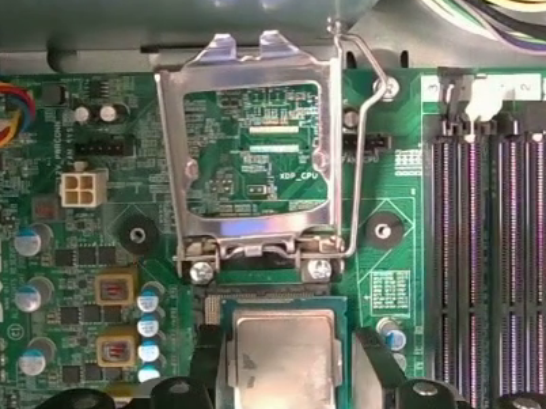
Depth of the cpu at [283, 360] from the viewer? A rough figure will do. The depth is 16 cm.
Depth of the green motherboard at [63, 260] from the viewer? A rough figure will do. The depth is 16 cm.
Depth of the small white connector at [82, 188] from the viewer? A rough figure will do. The depth is 15 cm.
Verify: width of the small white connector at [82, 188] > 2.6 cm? Nope.
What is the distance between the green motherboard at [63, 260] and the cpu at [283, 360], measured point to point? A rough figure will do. Just about 7 cm.
